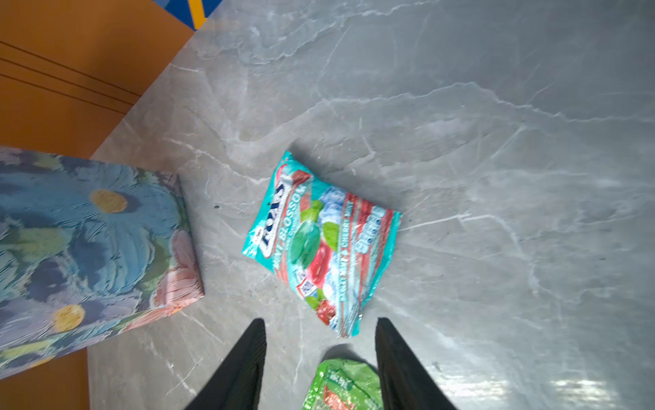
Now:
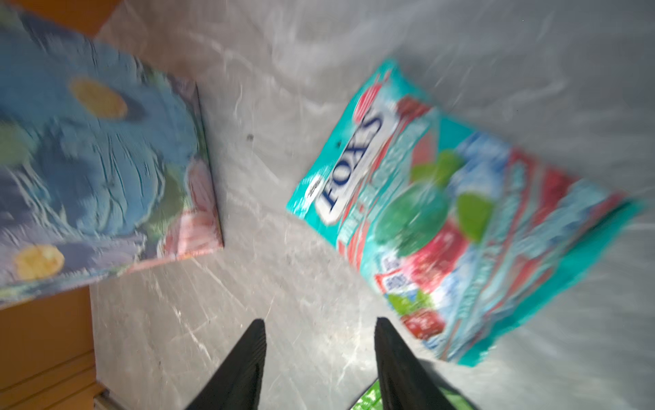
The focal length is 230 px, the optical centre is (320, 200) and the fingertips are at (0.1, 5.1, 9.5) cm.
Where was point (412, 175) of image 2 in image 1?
[301, 217]
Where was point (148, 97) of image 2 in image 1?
[142, 192]
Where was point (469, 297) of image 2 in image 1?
[342, 286]
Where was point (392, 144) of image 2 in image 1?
[290, 200]
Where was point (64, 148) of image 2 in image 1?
[87, 237]
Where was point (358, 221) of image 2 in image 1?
[280, 252]
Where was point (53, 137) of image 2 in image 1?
[80, 232]
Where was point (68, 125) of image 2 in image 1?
[89, 222]
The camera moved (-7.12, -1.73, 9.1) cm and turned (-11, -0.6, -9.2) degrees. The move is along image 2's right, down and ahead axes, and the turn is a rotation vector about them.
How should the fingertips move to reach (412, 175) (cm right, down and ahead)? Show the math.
In image 1: (301, 217)
Lens distortion: small
Without the rotation = (301, 217) rotated by (11, 0.6, 9.2) degrees = (304, 170)
Shift in x = 304 − 412 = -108 px
Pixels from centre = 304 − 320 = -16 px
Depth = (focal length × move right − pixels from centre × move ahead) ÷ shift = (230 × (-7.12) − (-16) × 9.1) ÷ (-108) = (-1637.6 − (-145.6)) ÷ (-108) = -1492 ÷ (-108) = 13.8 cm
Right of the camera = (x − centre x) × depth ÷ focal length = (412 − 320) × 13.8 ÷ 230 = 5.5 cm
Down from the camera = (y − centre y) × depth ÷ focal length = (175 − 200) × 13.8 ÷ 230 = -1.5 cm
From the fingertips = (right, down, depth) − fingertips = (5.5, -1.5, 13.8) − (0.1, 5.1, 9.5) = (5.4, -6.6, 4.3) cm
Between the fingers? no
